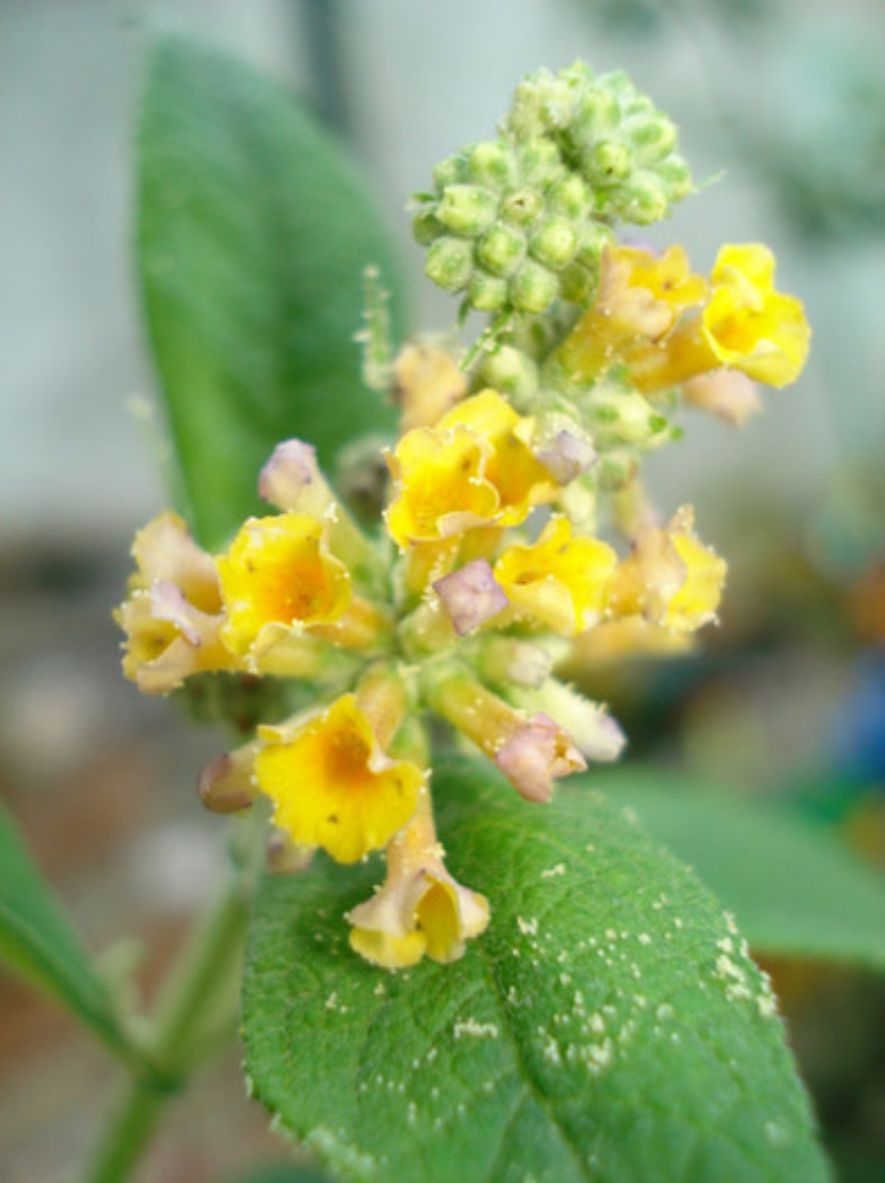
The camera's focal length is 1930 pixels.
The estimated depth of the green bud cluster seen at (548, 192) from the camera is 9.5 cm.
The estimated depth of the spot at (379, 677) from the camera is 10.1 cm.
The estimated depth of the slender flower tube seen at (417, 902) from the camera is 9.2 cm.
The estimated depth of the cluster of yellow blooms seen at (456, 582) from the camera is 9.2 cm.
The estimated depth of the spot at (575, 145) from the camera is 9.6 cm.
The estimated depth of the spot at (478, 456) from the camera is 9.3 cm.
